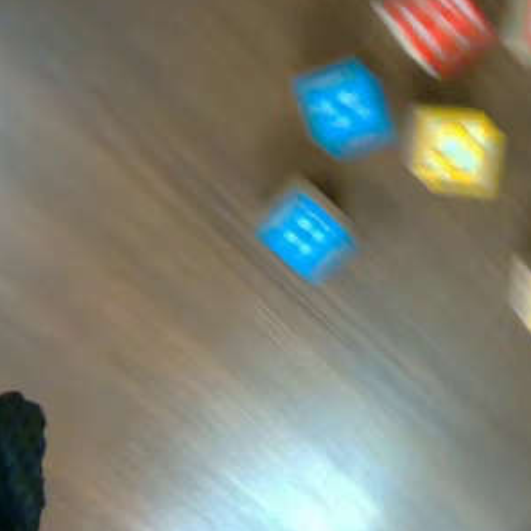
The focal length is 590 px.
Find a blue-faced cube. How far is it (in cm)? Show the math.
Pixel: (339, 95)
Edges: (307, 123), (385, 95)
Size in the image = √((385 - 307)² + (123 - 95)²) = 83 px
Actual size ≈ 3.5 cm
Depth = focal length · actual size / size in the image = 590 · 3.5 / 83 = 24.9 cm
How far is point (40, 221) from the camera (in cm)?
29.5
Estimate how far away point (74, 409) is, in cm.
32.9
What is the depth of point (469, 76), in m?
0.276
